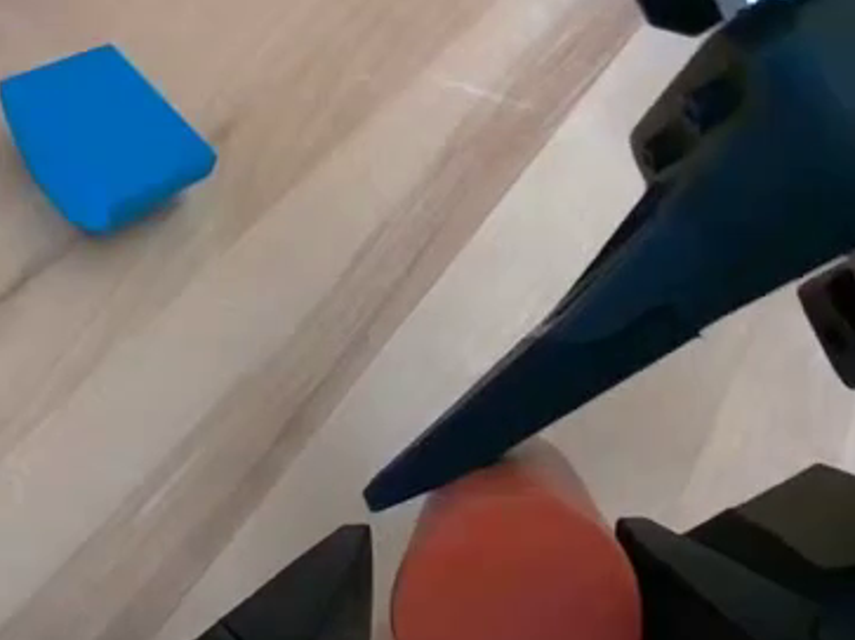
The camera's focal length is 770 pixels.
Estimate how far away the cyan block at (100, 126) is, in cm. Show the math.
Real size ≈ 3.8 cm
Opposite edges: (59, 62), (151, 207)
Size in pixels = √((151 − 59)² + (207 − 62)²) = 172 px
Depth = focal length × real size ÷ size in pixels = 770 × 3.8 ÷ 172 = 17.0 cm
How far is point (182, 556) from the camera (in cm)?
16.2
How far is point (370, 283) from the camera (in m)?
0.208
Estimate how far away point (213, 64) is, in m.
0.214
